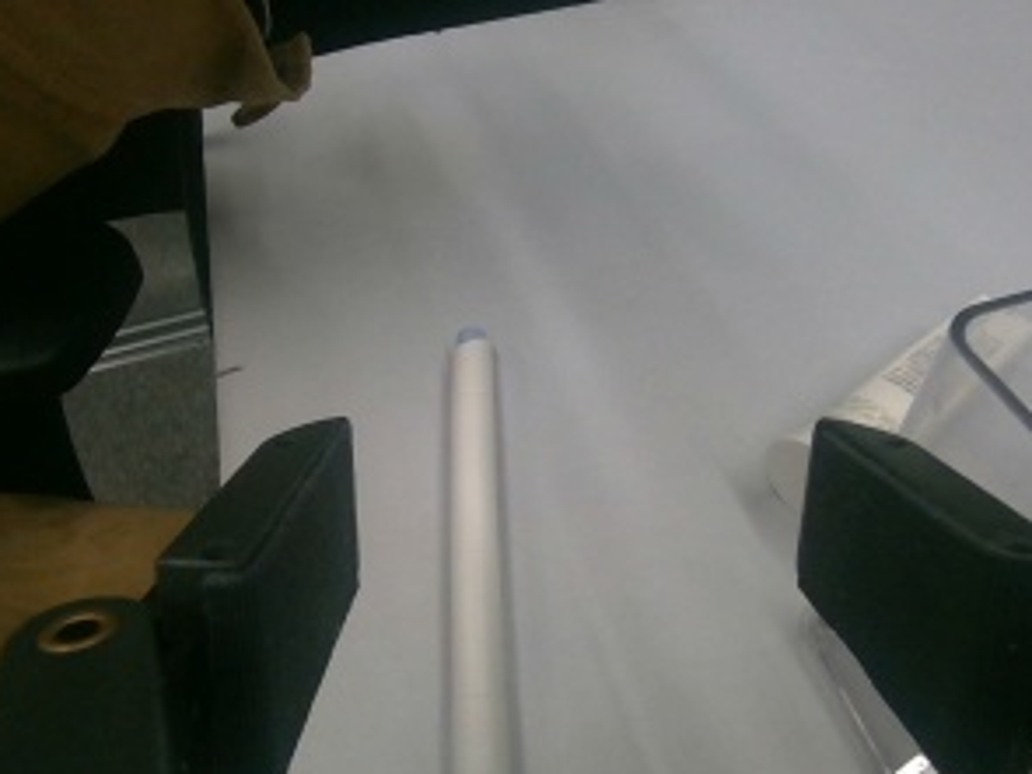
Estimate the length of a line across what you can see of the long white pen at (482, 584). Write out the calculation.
True span ≈ 1.6 cm
Endpoints: (446, 586), (509, 584)
Span in pixels = √((509 − 446)² + (586 − 584)²) = 63 px
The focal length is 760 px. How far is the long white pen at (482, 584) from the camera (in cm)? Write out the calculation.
Distance from the camera = focal length × true span ÷ span in pixels = 760 × 1.6 ÷ 63 = 19.3 cm
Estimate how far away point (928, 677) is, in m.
0.078
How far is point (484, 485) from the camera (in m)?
0.210
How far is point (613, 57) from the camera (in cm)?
36.6
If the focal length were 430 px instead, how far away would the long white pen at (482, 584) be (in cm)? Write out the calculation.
Distance from the camera = focal length × true span ÷ span in pixels = 430 × 1.6 ÷ 63 = 10.9 cm
